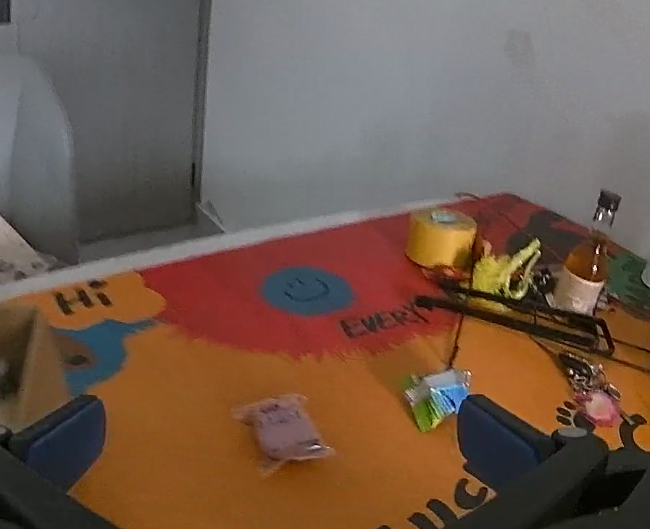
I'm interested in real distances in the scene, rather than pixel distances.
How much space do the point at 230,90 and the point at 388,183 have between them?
0.83 meters

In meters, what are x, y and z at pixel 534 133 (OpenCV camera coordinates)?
(0.380, -0.235, 0.905)

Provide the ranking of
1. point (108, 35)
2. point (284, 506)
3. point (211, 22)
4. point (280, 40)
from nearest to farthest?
point (284, 506)
point (280, 40)
point (108, 35)
point (211, 22)

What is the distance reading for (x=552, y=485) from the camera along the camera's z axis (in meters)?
0.08

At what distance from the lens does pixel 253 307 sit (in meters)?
0.50

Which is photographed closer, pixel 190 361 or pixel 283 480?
pixel 283 480

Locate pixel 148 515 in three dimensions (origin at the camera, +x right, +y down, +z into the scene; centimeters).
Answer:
(-10.4, 15.1, 28.8)

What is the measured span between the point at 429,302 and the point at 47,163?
75.1 cm

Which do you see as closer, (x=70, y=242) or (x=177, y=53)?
(x=70, y=242)

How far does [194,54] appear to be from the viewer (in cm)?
188.0

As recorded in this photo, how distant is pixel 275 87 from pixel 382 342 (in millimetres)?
1261

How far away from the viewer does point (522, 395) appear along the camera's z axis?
43.6cm

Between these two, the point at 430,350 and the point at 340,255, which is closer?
the point at 430,350

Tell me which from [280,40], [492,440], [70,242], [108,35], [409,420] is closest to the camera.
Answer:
[492,440]

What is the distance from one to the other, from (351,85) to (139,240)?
1.16m

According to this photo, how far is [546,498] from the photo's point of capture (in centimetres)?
7.4

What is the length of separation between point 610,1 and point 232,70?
1337mm

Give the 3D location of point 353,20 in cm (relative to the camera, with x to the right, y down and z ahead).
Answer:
(7.8, -59.4, 122.8)

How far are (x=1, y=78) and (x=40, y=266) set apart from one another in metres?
0.38

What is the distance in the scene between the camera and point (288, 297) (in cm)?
52.7

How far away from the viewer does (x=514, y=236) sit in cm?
74.0

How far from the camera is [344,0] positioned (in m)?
1.24

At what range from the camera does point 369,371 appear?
0.44 meters
